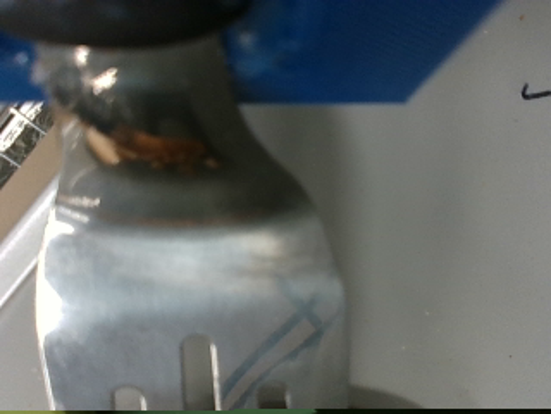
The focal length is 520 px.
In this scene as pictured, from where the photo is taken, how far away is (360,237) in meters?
0.132

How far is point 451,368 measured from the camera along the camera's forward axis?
0.502 ft

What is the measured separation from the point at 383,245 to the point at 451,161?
0.027m

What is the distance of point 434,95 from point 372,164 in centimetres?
2.1

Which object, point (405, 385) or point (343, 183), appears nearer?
point (343, 183)

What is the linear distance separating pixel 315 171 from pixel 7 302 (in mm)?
77

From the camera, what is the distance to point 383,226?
0.433 feet

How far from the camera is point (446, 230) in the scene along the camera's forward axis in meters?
0.135

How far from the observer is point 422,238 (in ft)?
0.443

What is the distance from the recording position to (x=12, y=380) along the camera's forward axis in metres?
0.129

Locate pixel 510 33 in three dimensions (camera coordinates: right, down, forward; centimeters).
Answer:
(5.1, -3.9, 12.0)

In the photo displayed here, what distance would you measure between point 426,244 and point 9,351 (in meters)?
0.105

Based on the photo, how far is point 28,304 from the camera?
122 mm

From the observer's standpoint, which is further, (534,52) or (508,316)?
(508,316)

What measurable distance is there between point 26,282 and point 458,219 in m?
0.105

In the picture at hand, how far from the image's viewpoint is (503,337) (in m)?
0.152

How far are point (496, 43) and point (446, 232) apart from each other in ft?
0.152

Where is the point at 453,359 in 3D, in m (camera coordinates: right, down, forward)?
(0.049, 0.044, 0.152)

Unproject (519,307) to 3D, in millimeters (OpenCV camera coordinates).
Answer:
(66, 29, 149)

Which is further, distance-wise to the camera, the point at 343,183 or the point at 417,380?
the point at 417,380

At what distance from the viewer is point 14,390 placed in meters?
0.130
